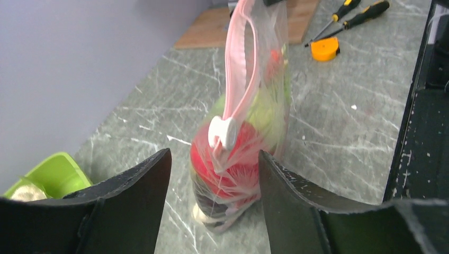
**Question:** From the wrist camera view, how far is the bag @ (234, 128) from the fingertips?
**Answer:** 0.041 m

